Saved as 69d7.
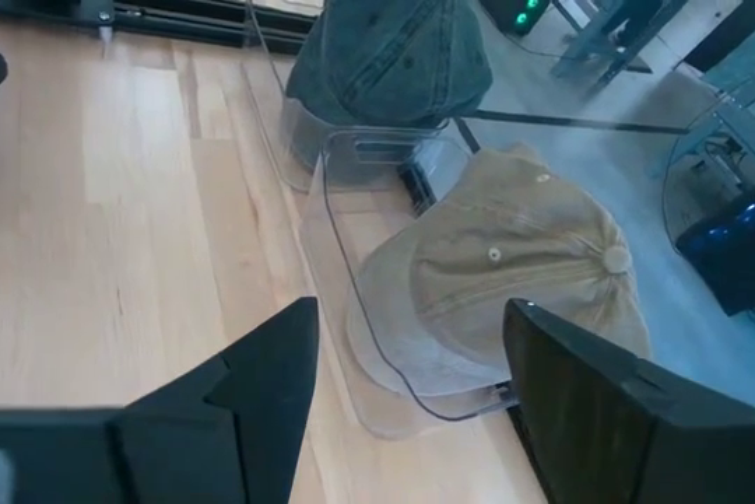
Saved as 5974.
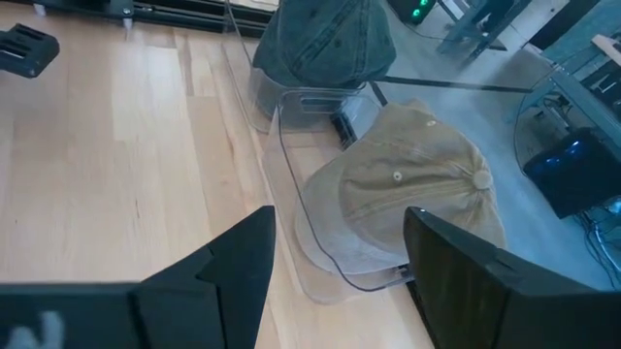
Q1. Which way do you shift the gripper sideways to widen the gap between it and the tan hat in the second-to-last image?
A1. left

